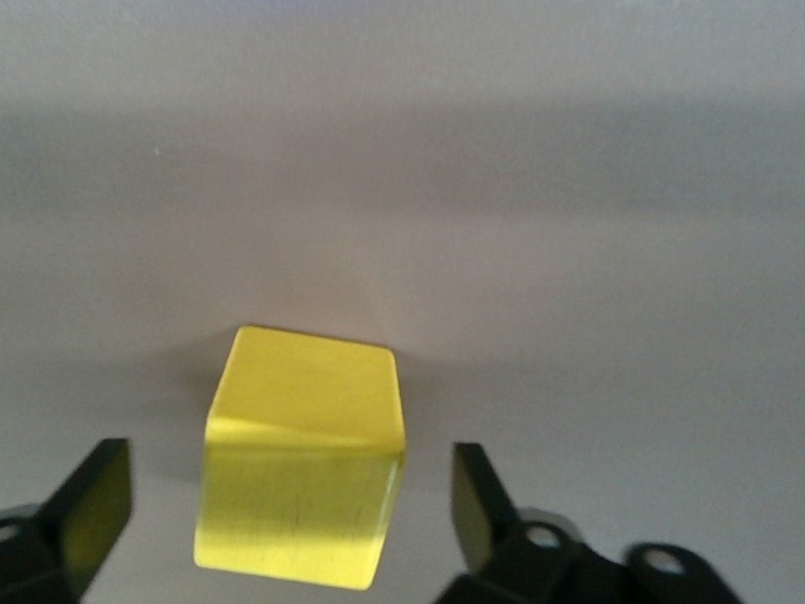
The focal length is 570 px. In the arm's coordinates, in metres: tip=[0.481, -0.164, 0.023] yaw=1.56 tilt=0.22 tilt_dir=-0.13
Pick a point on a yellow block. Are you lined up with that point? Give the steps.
Yellow block: pixel (301, 456)
Where the gripper would land: (297, 459)
Offset right in the picture ≈ 0.002 m
Offset up in the picture ≈ 0.014 m
Picture right, in the arm's axes = (cos(yaw), sin(yaw)) = (cos(1.56), sin(1.56)) = (0.011, 1.000)
Picture up, in the arm's axes = (-sin(yaw), cos(yaw)) = (-1.000, 0.011)
Move = offset right * picture right + offset up * picture up = 0.002 * (0.011, 1.000) + 0.014 * (-1.000, 0.011) = (-0.014, 0.002) m
New position = tip + move = (0.481, -0.164) + (-0.014, 0.002) = (0.467, -0.162) m
Distance to move = sqrt((-0.014)^2 + 0.002^2) = 0.014 m
Lined up (within 0.02 m)? 0.014 < 0.02, so yes
